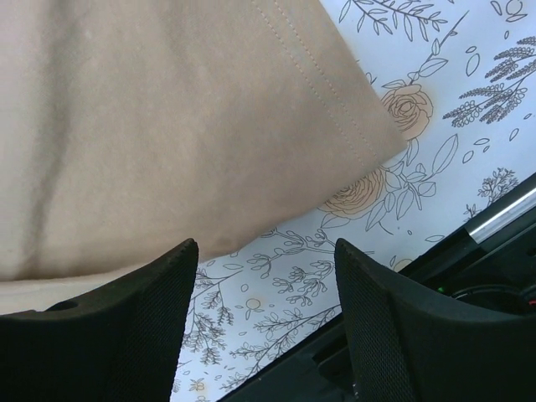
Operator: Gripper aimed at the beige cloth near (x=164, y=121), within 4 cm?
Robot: no
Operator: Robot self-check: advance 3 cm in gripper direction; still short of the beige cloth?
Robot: yes
